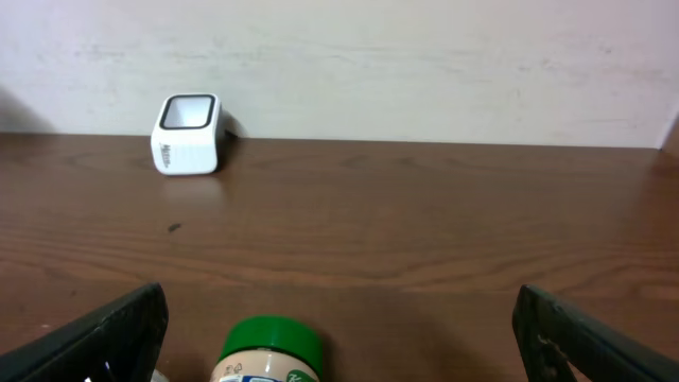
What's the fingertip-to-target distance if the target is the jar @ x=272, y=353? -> 11.9cm
